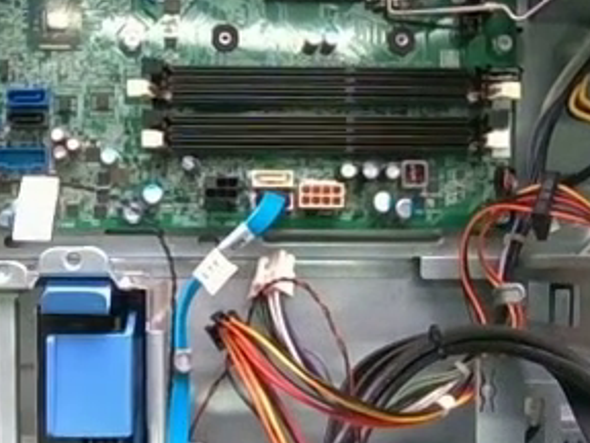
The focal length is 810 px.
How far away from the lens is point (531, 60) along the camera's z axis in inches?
14.88

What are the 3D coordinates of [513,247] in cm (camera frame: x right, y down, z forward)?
(9.0, 1.1, 34.6)

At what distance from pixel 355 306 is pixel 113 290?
0.585 ft

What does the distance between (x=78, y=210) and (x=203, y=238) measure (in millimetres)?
55

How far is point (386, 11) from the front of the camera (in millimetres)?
360

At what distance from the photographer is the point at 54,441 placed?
0.201m

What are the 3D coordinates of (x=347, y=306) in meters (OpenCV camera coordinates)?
(0.023, 0.038, 0.365)

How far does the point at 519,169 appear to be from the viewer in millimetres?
367

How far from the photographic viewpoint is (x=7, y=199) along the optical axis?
1.101 ft

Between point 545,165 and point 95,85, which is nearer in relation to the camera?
point 95,85

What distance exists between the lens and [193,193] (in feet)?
1.134

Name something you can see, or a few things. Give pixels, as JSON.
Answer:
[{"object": "flat blue data cable", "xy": [177, 427]}]

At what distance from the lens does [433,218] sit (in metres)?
0.360

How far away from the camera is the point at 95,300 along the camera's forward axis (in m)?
0.196

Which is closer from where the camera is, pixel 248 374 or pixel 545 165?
pixel 248 374

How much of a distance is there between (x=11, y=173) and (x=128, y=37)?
7.5 centimetres

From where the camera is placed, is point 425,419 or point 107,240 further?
point 107,240

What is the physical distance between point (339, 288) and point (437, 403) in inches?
2.99
